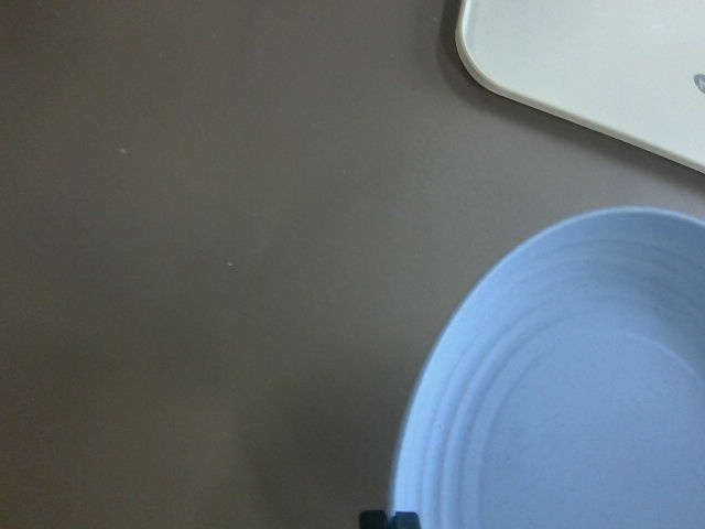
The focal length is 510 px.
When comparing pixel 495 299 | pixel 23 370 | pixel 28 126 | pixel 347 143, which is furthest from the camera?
pixel 347 143

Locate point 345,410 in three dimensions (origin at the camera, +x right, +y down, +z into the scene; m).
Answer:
(-0.004, 0.068, 0.244)

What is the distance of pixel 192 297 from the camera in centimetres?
23.6

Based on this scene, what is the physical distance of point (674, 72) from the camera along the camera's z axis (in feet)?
1.176

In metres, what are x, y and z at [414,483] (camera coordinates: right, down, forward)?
(0.021, 0.074, 0.175)

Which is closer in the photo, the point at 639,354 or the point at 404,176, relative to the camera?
the point at 639,354

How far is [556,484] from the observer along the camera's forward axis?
192mm

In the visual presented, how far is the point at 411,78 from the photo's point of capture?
296 millimetres

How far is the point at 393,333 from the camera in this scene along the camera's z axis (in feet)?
0.852

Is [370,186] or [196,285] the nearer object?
[196,285]

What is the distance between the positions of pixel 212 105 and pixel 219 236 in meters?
0.069

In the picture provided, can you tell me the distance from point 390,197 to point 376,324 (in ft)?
0.227

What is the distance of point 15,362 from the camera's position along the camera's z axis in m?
0.210

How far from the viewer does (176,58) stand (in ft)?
0.848

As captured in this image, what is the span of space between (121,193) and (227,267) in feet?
0.192

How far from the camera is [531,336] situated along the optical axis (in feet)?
0.643

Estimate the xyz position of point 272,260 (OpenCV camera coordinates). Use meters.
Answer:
(-0.039, -0.003, 0.250)

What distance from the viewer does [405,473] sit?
0.569 feet

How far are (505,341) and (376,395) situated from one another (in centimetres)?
8.1

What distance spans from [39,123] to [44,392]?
12.0cm

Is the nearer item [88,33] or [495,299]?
[495,299]

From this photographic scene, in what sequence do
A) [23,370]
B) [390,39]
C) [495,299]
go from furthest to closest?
[390,39], [23,370], [495,299]

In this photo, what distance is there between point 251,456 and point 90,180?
0.145m
